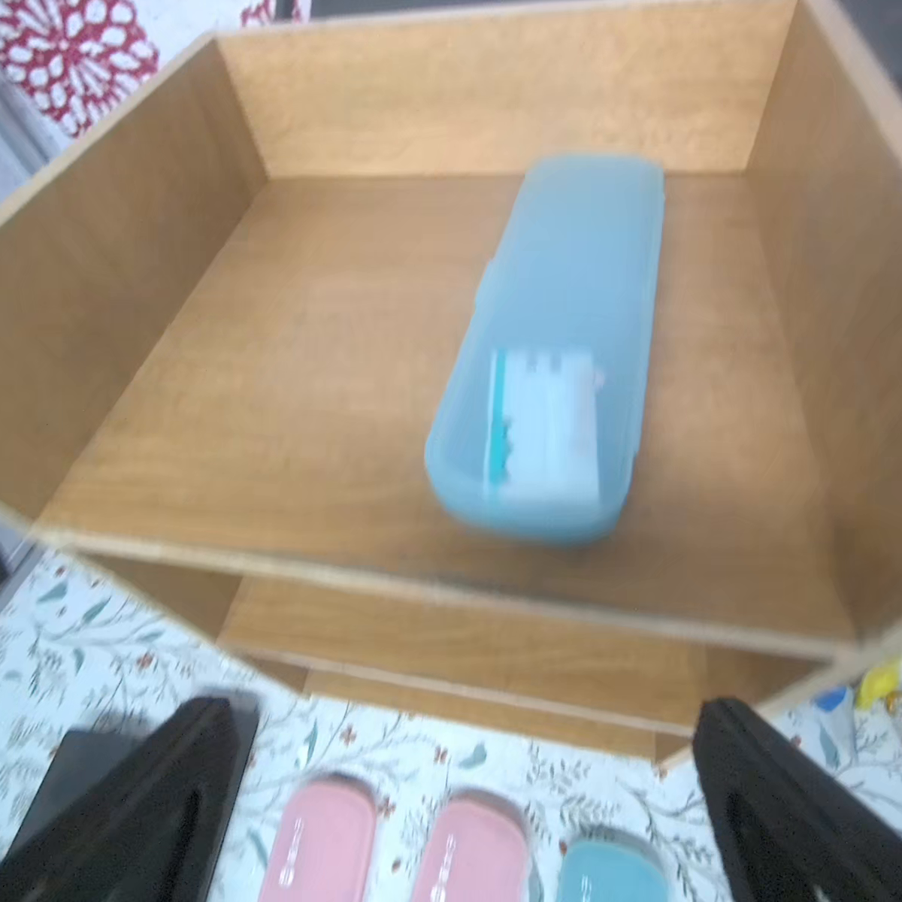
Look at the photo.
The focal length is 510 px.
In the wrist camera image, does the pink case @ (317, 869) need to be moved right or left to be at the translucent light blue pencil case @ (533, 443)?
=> Right
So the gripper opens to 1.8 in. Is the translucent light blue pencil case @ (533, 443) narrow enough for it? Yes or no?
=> No
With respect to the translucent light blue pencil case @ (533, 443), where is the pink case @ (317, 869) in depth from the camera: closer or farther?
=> Farther
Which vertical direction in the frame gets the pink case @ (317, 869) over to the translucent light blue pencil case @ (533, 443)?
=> Up
